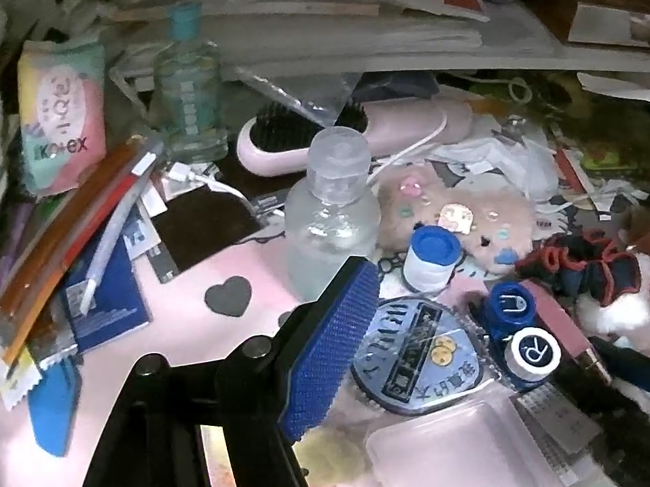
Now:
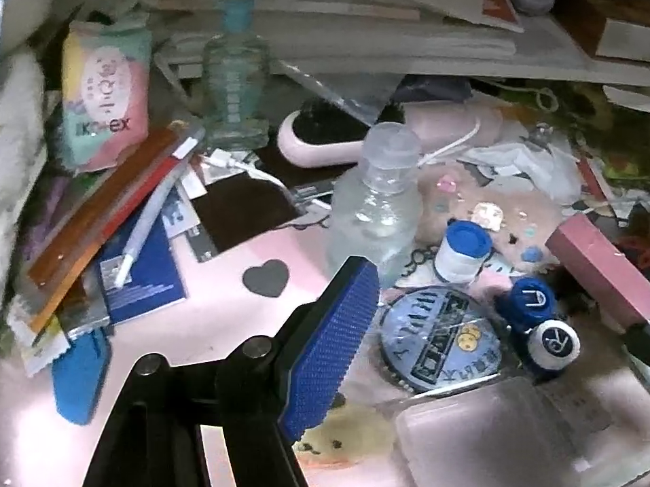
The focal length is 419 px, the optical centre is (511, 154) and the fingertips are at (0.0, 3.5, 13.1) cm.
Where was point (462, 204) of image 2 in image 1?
[429, 207]
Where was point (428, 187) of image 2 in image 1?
[391, 192]
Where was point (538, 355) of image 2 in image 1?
[516, 366]
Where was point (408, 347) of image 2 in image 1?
[378, 364]
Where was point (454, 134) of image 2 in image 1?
[420, 132]
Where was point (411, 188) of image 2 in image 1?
[365, 196]
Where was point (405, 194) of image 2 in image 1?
[359, 203]
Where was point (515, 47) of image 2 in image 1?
[481, 37]
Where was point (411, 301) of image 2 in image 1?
[381, 315]
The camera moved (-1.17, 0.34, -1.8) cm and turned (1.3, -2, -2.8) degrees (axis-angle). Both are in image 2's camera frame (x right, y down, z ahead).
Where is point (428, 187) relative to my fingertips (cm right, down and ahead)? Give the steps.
In image 1: (391, 192)
Lens distortion: too large to triangulate
Estimated depth ≈ 26.7 cm
Right of the camera = (x - centre x) · depth / focal length = (428 - 511) · 26.7 / 419 = -5.3 cm
Down from the camera = (y - centre y) · depth / focal length = (187 - 154) · 26.7 / 419 = 2.1 cm
Offset = (right, down, depth) - fingertips = (-5.3, 2.1, 26.7) - (0.0, 3.5, 13.1) = (-5.3, -1.4, 13.6) cm
Between the fingers? no
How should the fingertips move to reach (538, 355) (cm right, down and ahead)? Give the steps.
In image 1: (516, 366)
Lens distortion: too large to triangulate
Estimated depth ≈ 21.9 cm
Right of the camera ≈ 1.5 cm
Down from the camera ≈ 11.4 cm
Offset = (right, down, depth) - fingertips = (1.5, 11.4, 21.9) - (0.0, 3.5, 13.1) = (1.5, 7.9, 8.8) cm
Between the fingers? no
